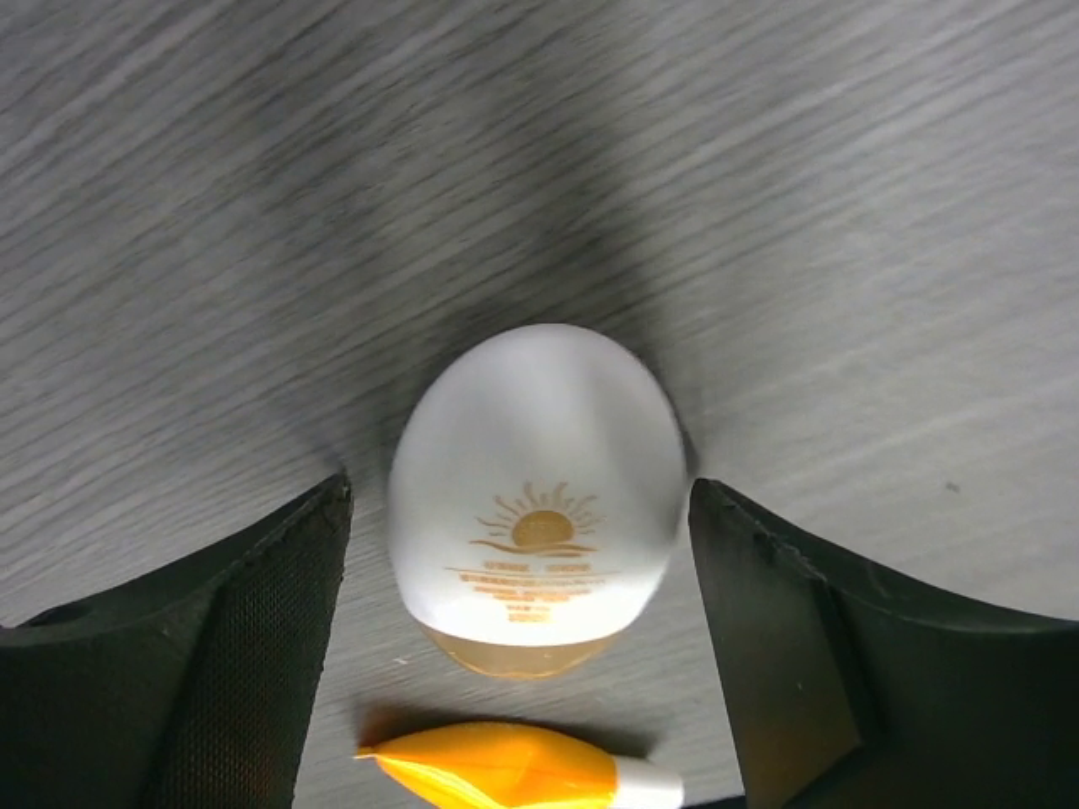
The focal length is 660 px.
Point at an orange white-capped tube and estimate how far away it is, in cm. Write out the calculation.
Pixel: (474, 766)
Edges: (380, 766), (656, 766)
Apparent span = 656 - 380 = 276 px
Physical span ~ 9.8 cm
Depth = focal length * physical span / apparent span = 660 * 9.8 / 276 = 23.4 cm
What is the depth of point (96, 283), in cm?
11.5
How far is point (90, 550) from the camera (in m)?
0.162
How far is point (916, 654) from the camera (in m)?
0.066
